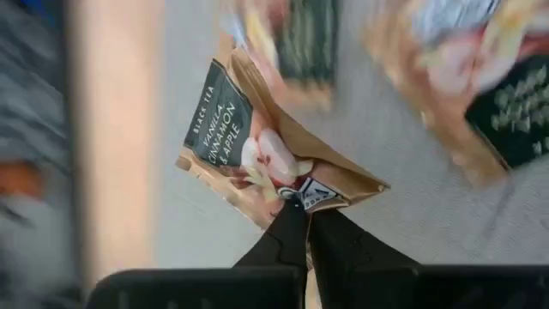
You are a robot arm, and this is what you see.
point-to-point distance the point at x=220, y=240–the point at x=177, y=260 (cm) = 6.2
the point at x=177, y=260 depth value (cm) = 22.6
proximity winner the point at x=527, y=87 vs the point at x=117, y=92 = point at x=527, y=87
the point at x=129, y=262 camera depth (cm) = 27.7
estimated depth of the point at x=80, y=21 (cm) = 24.9
